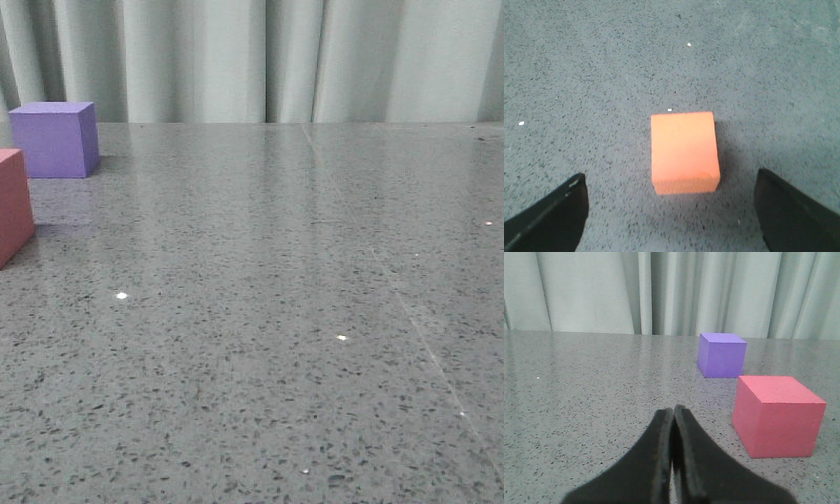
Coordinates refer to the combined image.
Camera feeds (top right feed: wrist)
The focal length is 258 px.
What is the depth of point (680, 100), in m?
0.324
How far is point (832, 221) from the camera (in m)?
0.073
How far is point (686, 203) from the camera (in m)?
0.268
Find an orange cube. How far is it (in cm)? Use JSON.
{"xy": [685, 152], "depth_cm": 22.9}
